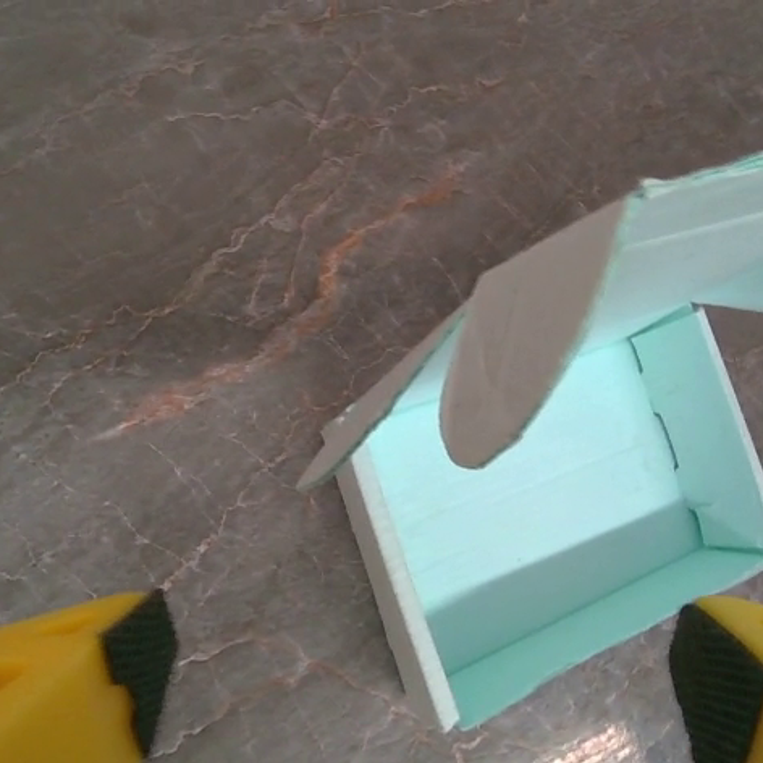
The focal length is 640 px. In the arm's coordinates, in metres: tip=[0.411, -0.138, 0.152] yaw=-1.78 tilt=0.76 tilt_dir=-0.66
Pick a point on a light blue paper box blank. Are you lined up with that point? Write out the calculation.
Light blue paper box blank: at (550, 477)
Going straight down, the gripper lands at: (276, 571)
Gap right in the image ~ 0.109 m
Gap up in the image ~ 0.034 m
Image right, in the arm's axes = (cos(yaw), sin(yaw)) = (cos(-1.78), sin(-1.78)) = (-0.208, -0.978)
Image up, in the arm's axes = (-sin(yaw), cos(yaw)) = (0.978, -0.208)
Move = gap right * image right + gap up * image up = 0.109 * (-0.208, -0.978) + 0.034 * (0.978, -0.208) = (0.011, -0.114) m
Target = tip + move = (0.411, -0.138) + (0.011, -0.114) = (0.422, -0.252) m
Distance to move = sqrt(0.011**2 + (-0.114)**2) = 0.115 m
Lined up (within 0.02 m)? 0.115 >= 0.02, so no
